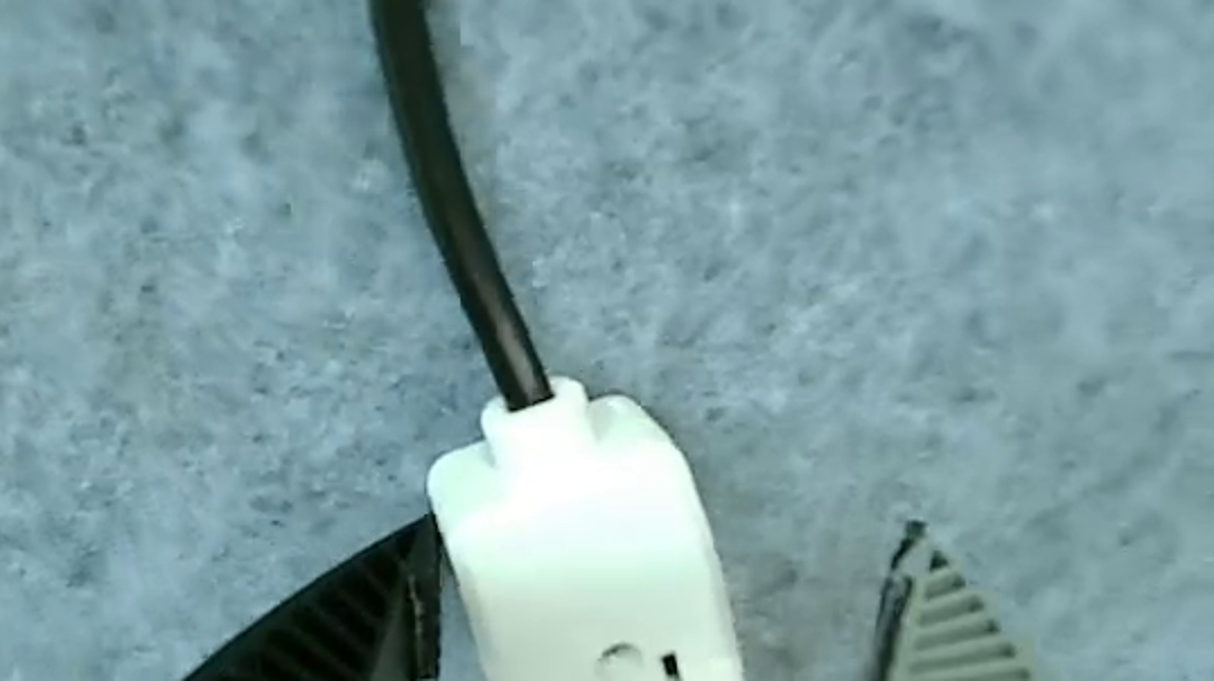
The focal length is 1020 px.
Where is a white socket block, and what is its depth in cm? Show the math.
Location: (569, 517)
Endpoints: (475, 635), (718, 560)
Span in the image = sqrt((718 - 475)^2 + (635 - 560)^2) = 254 px
Actual span ≈ 2.7 cm
Depth = focal length * actual span / span in the image = 1020 * 2.7 / 254 = 10.8 cm
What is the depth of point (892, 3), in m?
0.096
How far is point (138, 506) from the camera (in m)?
0.123
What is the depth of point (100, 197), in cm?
10.0
